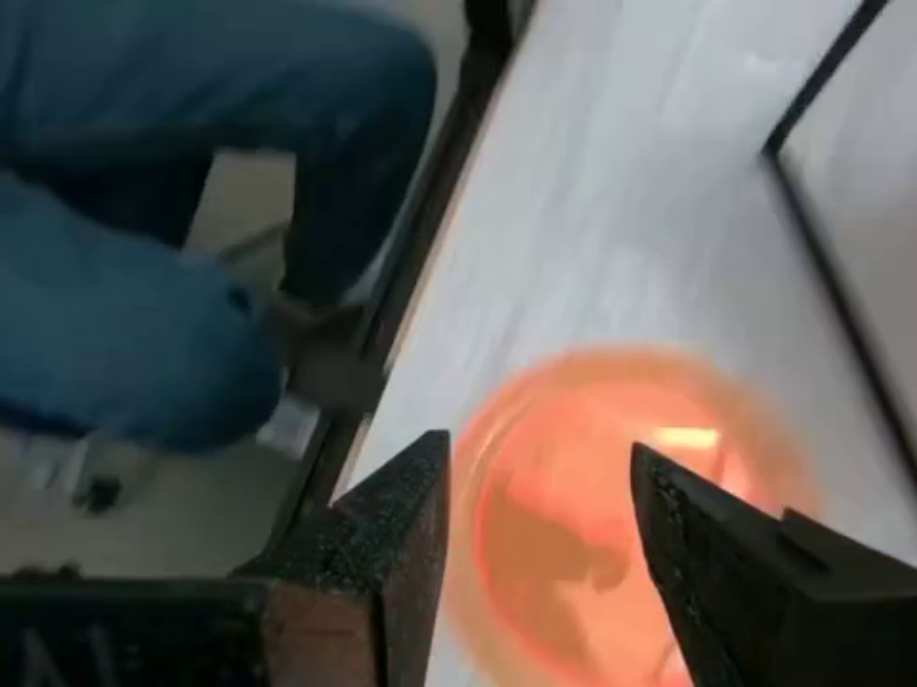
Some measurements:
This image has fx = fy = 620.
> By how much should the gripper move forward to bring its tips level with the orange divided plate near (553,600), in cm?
10.4
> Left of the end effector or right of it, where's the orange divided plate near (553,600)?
right
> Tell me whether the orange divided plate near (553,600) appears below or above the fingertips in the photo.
below
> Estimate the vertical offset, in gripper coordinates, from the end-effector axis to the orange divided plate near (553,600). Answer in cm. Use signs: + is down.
13.0
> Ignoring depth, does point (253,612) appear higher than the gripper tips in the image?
no
